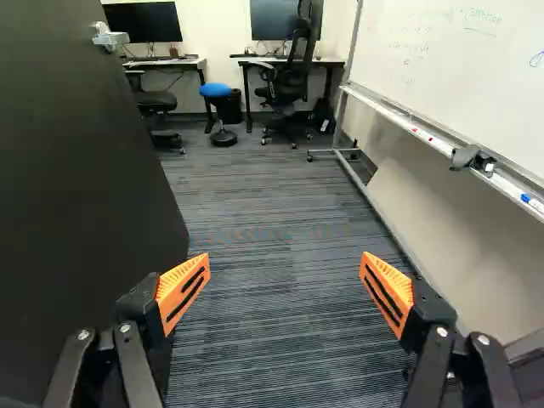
For this image, determine the depth of the blue stool near (217, 90). A rough figure will do. Don't use digits. seventy-seven inches
Identify the one closer to the camera: the surface at (406, 104) or the dark door near (77, 195). the dark door near (77, 195)
What's the depth of the surface at (427, 274) in this frame? A rough figure will do. Don't use digits. forty-one inches
